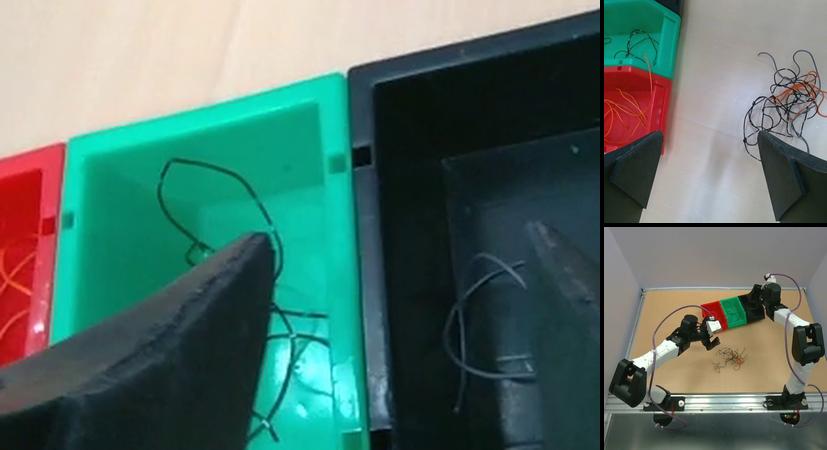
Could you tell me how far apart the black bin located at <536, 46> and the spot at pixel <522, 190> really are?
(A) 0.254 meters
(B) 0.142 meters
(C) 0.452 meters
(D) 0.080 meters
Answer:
(D) 0.080 meters
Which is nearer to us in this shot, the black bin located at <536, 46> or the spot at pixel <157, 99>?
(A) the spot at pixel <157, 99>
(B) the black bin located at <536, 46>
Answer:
(B) the black bin located at <536, 46>
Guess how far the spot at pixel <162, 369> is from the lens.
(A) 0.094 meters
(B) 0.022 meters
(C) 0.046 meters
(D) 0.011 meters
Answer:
(A) 0.094 meters
